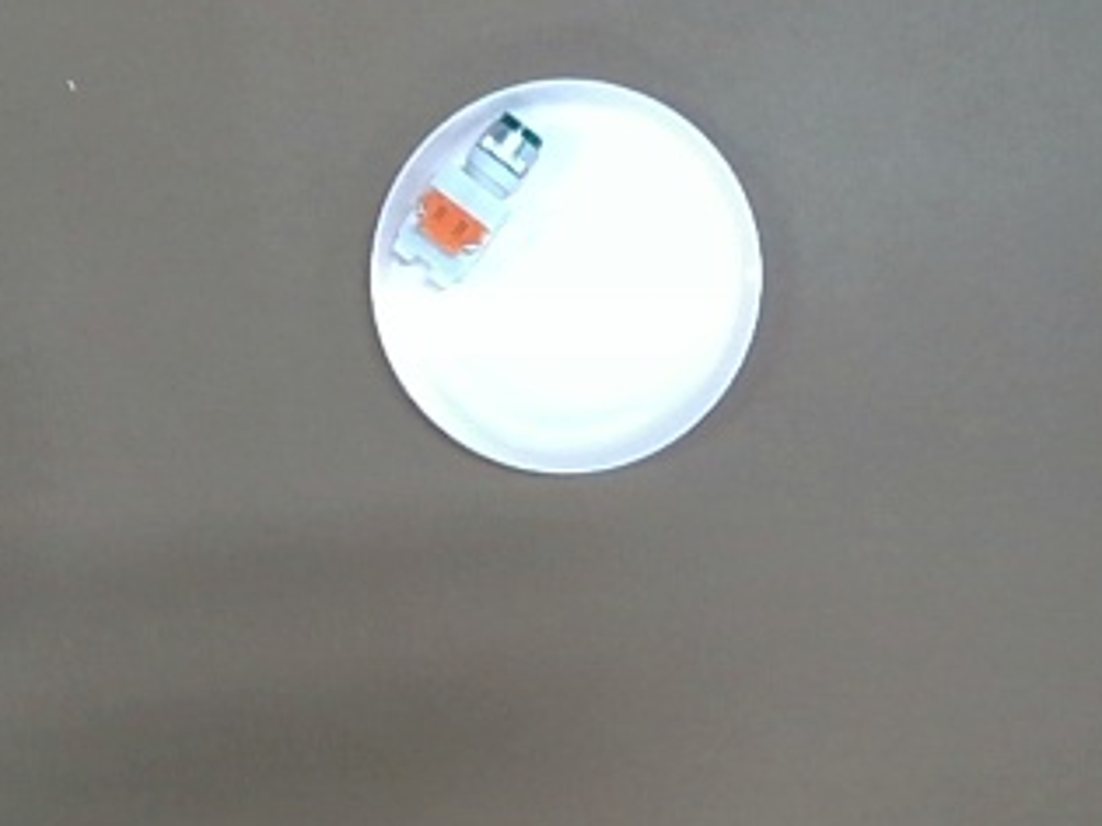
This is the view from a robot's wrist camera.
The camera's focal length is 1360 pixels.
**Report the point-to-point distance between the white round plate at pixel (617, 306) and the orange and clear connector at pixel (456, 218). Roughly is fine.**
Roughly 9 cm.

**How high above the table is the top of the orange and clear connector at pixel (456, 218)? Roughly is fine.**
Roughly 3 cm.

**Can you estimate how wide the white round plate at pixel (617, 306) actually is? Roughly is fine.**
Roughly 18 cm.

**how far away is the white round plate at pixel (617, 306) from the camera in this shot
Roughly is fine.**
Roughly 65 cm.

